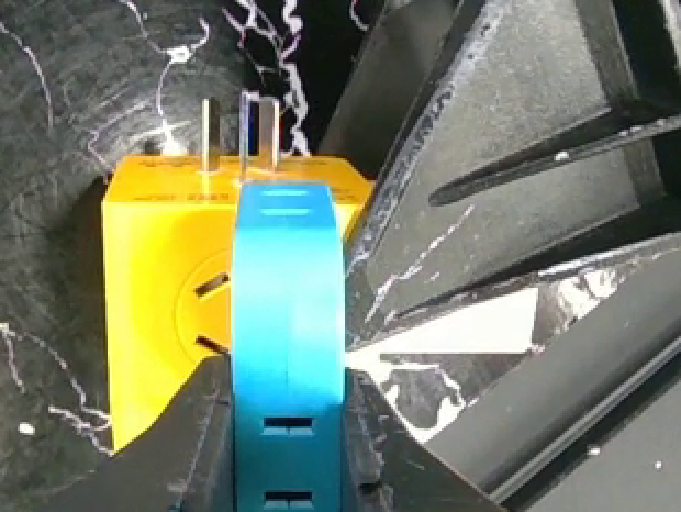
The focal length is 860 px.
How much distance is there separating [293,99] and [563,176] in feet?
0.40

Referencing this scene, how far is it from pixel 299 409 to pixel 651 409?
0.23 metres

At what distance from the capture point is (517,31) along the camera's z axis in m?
0.16

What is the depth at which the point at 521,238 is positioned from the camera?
0.17 metres

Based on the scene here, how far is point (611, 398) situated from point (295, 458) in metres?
0.22

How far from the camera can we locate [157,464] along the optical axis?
0.315 feet

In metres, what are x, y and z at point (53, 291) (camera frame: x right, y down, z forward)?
(-0.084, 0.010, 0.247)

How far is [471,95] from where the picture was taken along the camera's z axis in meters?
0.16

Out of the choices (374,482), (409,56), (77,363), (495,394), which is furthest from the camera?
(495,394)

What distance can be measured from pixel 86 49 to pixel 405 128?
12.7 cm

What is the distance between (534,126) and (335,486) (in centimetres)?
8.1

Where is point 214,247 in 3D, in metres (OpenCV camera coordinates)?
(-0.027, -0.002, 0.180)

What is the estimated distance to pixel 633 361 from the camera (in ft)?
1.05

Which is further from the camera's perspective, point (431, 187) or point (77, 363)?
point (77, 363)

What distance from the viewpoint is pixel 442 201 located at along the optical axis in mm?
168

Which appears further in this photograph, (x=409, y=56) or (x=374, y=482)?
(x=409, y=56)

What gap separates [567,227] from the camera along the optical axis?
0.575 feet

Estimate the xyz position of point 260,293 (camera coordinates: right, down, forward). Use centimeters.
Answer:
(-1.1, 0.5, 12.1)

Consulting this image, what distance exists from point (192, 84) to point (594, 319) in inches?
6.45

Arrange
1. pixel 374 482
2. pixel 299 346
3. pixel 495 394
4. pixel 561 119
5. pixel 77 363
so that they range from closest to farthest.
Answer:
pixel 374 482 < pixel 299 346 < pixel 561 119 < pixel 77 363 < pixel 495 394

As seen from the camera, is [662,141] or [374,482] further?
[662,141]

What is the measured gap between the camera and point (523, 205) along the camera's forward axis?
0.17 meters

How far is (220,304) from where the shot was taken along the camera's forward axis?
184 millimetres
